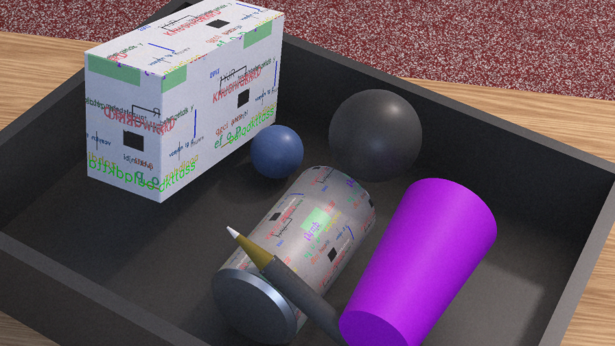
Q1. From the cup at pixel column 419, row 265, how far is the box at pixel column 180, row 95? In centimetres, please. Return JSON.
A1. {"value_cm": 19.1}

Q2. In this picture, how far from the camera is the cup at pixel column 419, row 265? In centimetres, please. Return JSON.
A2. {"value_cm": 53.4}

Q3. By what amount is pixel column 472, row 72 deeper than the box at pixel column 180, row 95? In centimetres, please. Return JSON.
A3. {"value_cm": 167.4}

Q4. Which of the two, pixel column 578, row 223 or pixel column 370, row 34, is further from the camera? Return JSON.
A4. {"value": "pixel column 370, row 34"}

